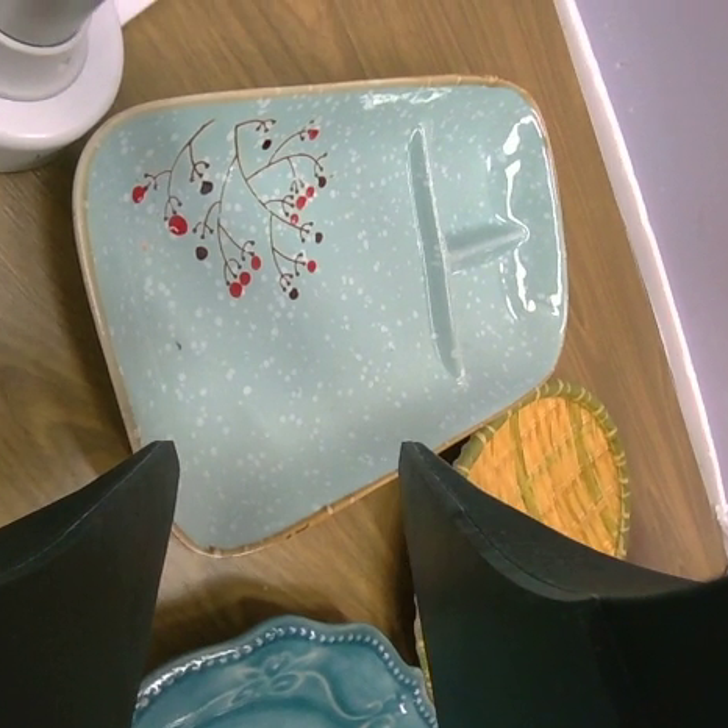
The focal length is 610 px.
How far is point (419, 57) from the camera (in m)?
0.26
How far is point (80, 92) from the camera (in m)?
0.15
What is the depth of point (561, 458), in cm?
32.3
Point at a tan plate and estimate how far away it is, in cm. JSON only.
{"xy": [552, 460], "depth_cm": 31.8}
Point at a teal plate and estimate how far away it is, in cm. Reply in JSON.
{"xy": [324, 266], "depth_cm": 21.5}
